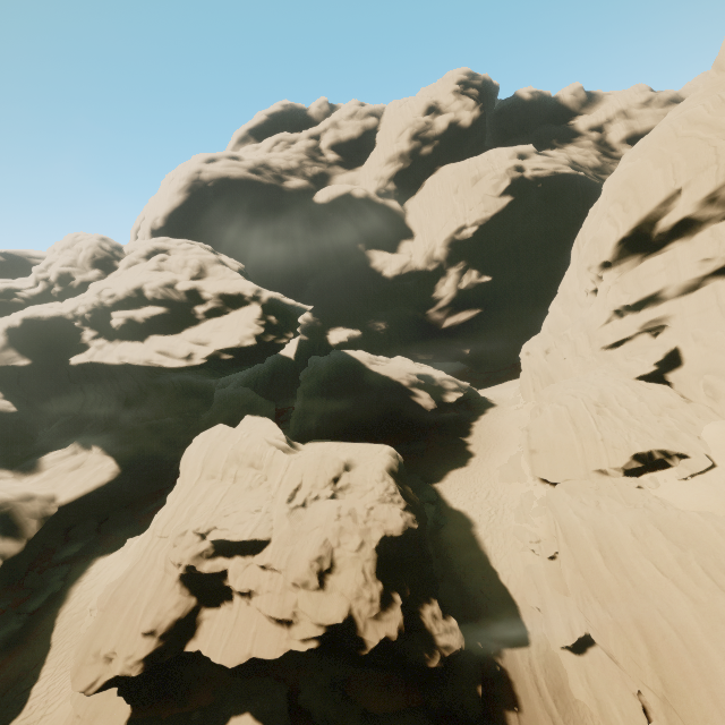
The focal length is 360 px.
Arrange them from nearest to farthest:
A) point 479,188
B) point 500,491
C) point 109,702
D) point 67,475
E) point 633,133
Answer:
point 109,702, point 500,491, point 67,475, point 479,188, point 633,133

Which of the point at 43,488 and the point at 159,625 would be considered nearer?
the point at 159,625

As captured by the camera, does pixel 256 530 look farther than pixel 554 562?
No

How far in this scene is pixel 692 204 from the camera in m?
23.3

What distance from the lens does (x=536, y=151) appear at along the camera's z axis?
2793 inches

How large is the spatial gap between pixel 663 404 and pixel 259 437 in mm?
24976

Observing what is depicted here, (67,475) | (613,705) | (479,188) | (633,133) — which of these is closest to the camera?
(613,705)

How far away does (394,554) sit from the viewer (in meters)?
17.2

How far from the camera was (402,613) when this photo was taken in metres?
14.8

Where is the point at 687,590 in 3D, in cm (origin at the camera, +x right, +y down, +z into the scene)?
(1210, 851, 1352)

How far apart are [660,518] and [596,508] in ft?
10.1

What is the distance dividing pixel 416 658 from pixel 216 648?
302 inches

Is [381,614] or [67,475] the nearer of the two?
[381,614]

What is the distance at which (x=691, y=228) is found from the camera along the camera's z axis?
24.2m

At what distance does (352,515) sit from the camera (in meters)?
18.0

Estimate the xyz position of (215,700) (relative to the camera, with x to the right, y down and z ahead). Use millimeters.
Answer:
(-5751, 13256, 14211)

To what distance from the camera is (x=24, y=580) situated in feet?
73.3

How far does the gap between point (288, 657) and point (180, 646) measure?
14.1ft

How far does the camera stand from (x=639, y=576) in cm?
1483

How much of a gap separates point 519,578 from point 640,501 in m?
7.17

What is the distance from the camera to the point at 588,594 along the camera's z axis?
1596cm

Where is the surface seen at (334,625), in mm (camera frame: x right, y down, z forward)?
(-1045, 9916, 13648)

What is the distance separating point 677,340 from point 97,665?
36.7m
